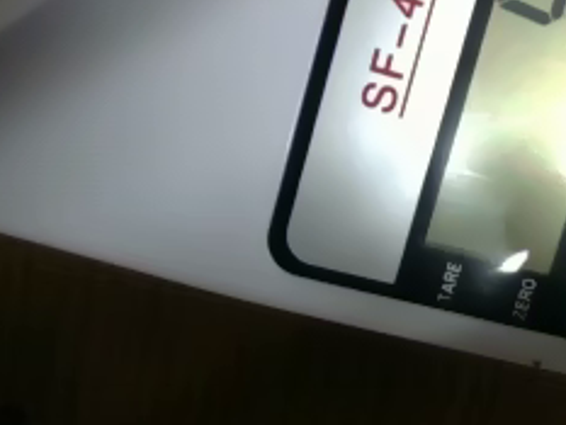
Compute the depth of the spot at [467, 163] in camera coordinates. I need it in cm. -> 9.9
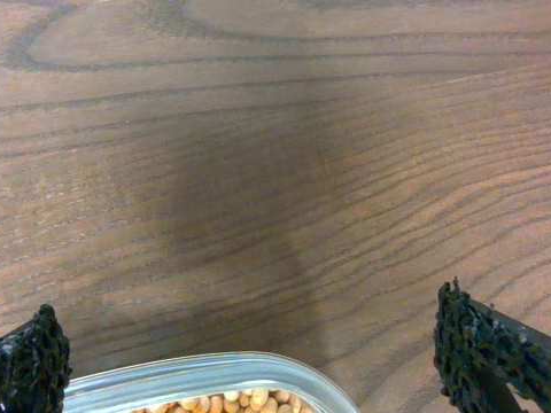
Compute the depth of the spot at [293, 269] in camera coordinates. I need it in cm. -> 20.7
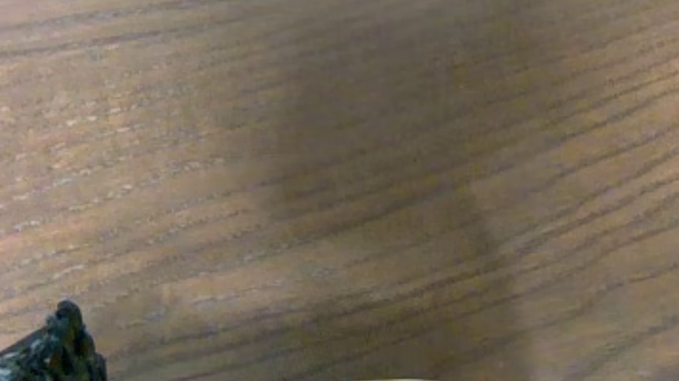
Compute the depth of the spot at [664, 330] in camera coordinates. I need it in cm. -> 19.9
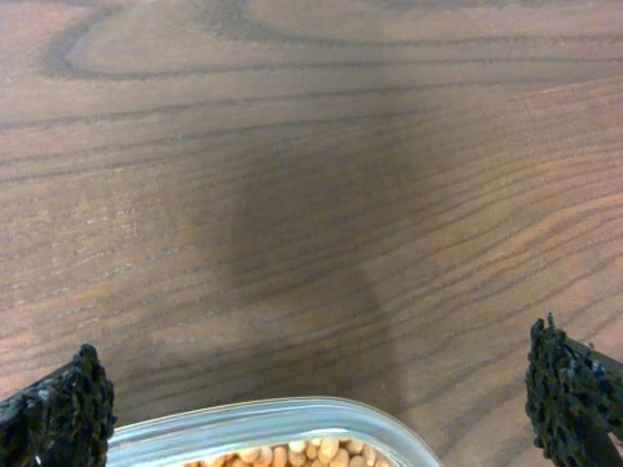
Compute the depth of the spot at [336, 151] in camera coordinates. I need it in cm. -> 22.5
